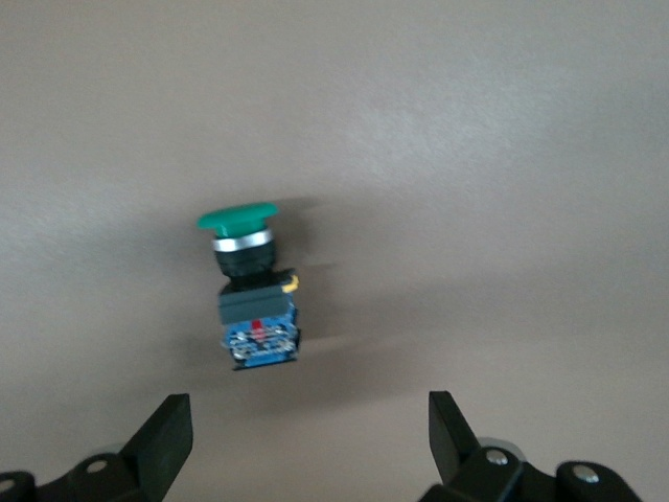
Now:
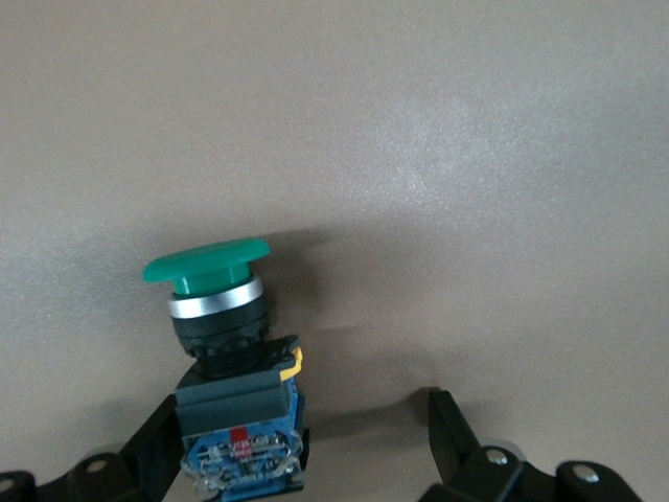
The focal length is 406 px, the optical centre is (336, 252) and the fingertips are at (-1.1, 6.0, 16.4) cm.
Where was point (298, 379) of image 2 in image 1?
[294, 297]
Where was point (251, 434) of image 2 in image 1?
[264, 324]
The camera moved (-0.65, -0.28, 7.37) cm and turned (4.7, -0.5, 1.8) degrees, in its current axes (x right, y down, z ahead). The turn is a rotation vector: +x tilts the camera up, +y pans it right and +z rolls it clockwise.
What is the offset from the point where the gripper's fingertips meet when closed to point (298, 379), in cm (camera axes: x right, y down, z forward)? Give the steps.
Same point in image 1: (294, 297)
Lens distortion: small
Corrected for the turn = (294, 297) rotated by (-4.7, 0.5, -1.8) degrees = (299, 332)
Parallax in y = 332 - 379 = -47 px
Pixels from centre = 332 - 252 = 80 px
Depth = (focal length · move down - pixels from centre · move ahead) / parallax = (406 · (-0.28) - 80 · 7.37) / (-47) = (-113.68 - 589.6) / (-47) = -703.28 / (-47) = 15.0 cm
Right of the camera = (x - centre x) · depth / focal length = (298 - 336) · 15.0 / 406 = -1.4 cm
Down from the camera = (y - centre y) · depth / focal length = (379 - 252) · 15.0 / 406 = 4.7 cm
From the fingertips = (right, down, depth) - fingertips = (-1.4, 4.7, 15.0) - (-1.1, 6.0, 16.4) = (-0.3, -1.3, -1.4) cm
Between the fingers? maybe
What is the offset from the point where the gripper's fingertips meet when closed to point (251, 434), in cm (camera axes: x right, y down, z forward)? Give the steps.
Same point in image 1: (264, 324)
Lens distortion: small
Corrected for the turn = (264, 324) rotated by (-4.7, 0.5, -1.8) degrees = (269, 361)
Parallax in y = 361 - 434 = -73 px
Pixels from centre = 361 - 252 = 109 px
Depth = (focal length · move down - pixels from centre · move ahead) / parallax = (406 · (-0.28) - 109 · 7.37) / (-73) = (-113.68 - 803.33) / (-73) = -917.01 / (-73) = 12.6 cm
Right of the camera = (x - centre x) · depth / focal length = (251 - 336) · 12.6 / 406 = -2.6 cm
Down from the camera = (y - centre y) · depth / focal length = (434 - 252) · 12.6 / 406 = 5.6 cm
From the fingertips = (right, down, depth) - fingertips = (-2.6, 5.6, 12.6) - (-1.1, 6.0, 16.4) = (-1.5, -0.4, -3.8) cm
Between the fingers? maybe
